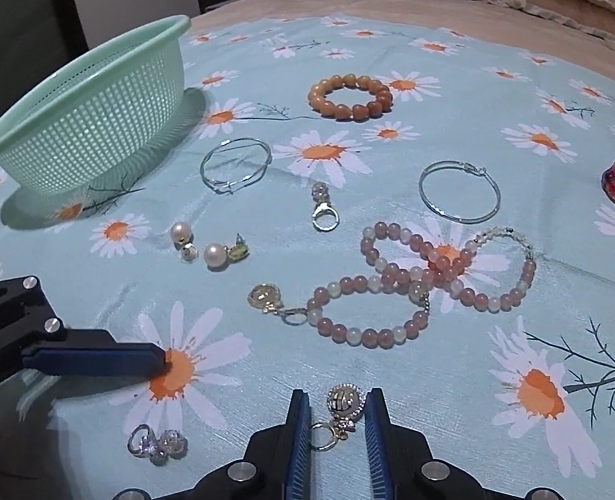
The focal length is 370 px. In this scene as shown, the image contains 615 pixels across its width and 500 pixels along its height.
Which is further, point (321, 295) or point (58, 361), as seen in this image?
point (321, 295)

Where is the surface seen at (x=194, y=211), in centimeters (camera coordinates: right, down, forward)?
(-6.2, -2.2, 19.6)

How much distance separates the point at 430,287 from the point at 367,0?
3.012 ft

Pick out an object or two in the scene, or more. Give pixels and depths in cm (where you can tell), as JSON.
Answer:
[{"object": "orange bead bracelet", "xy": [351, 97]}, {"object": "gold charm earring", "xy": [345, 400], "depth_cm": 11.5}, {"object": "mint green basket", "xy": [93, 105], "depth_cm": 18.8}, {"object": "small clasp charm", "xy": [323, 206], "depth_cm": 18.5}]

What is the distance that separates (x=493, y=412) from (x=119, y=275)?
178mm

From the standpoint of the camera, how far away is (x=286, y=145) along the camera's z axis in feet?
0.751

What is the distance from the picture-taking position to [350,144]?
8.82 inches

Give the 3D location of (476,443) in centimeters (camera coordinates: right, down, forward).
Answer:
(5.5, 6.1, 9.8)

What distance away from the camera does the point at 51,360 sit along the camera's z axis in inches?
4.10

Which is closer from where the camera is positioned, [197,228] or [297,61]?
[197,228]

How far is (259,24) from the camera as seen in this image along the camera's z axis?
22.97 inches

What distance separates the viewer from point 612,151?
0.705ft

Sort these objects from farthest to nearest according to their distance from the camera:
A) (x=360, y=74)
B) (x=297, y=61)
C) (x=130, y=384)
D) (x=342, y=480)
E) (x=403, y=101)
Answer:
(x=297, y=61) → (x=360, y=74) → (x=403, y=101) → (x=130, y=384) → (x=342, y=480)

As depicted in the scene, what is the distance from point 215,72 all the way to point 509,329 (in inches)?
14.48

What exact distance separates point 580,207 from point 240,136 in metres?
0.221

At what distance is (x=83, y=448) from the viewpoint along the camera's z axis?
10.8cm

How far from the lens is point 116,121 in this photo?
21.2 cm

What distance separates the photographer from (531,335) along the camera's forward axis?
0.125 meters
